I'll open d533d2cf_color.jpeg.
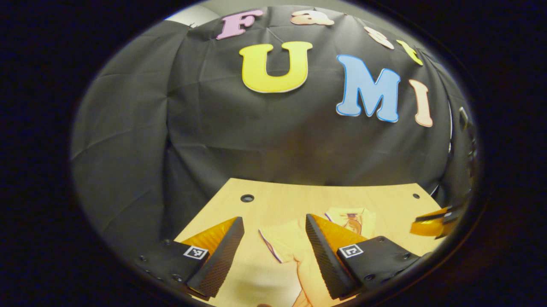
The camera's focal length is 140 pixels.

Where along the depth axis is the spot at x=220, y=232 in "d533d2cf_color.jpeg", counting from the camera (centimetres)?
10.0
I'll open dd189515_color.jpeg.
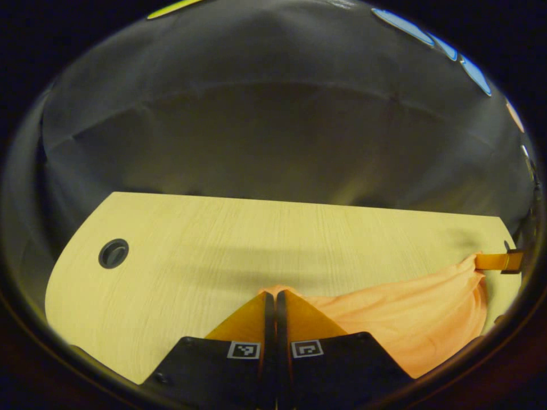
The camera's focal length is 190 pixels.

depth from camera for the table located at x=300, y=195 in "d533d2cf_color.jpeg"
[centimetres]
56.0
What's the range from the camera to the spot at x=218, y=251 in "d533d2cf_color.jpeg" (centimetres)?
7.0
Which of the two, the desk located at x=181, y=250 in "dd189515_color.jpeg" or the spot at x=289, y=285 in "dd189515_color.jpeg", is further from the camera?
desk located at x=181, y=250 in "dd189515_color.jpeg"
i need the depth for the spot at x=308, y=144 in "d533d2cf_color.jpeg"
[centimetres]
57.8
